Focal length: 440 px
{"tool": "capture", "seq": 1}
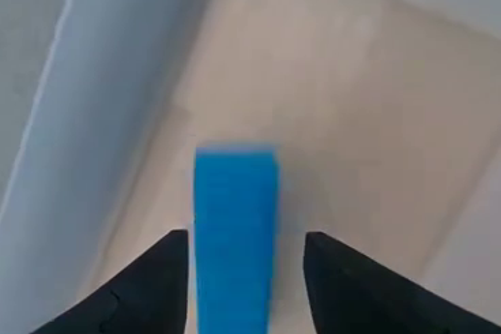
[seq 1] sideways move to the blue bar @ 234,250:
Left: 0.1 inches
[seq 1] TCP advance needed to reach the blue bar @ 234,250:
0.9 inches
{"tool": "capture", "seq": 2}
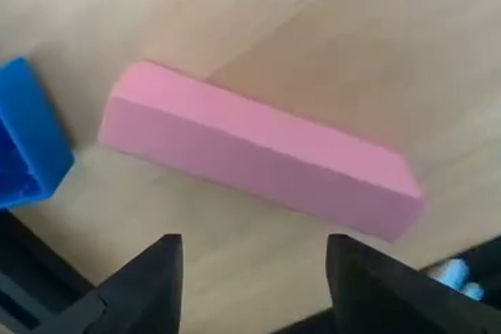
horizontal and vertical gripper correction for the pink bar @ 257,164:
Right: 0.0 inches; up: 0.9 inches
